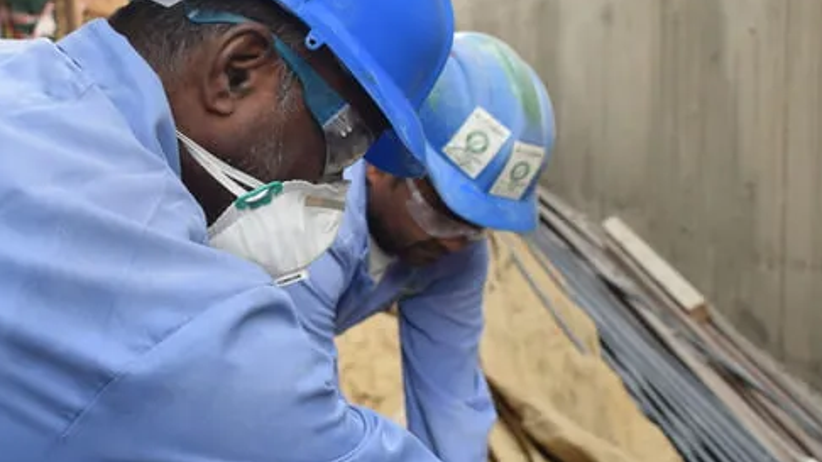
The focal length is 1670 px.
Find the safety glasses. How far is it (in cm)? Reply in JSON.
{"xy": [317, 102], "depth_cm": 123.6}
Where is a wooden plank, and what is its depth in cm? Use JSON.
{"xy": [658, 269], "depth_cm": 328.4}
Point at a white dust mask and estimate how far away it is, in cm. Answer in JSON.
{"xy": [273, 217], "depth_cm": 128.1}
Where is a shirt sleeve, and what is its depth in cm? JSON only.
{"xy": [449, 364], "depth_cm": 201.9}
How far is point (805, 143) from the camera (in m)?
2.671
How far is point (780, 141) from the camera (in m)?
2.765
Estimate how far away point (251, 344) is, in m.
1.098
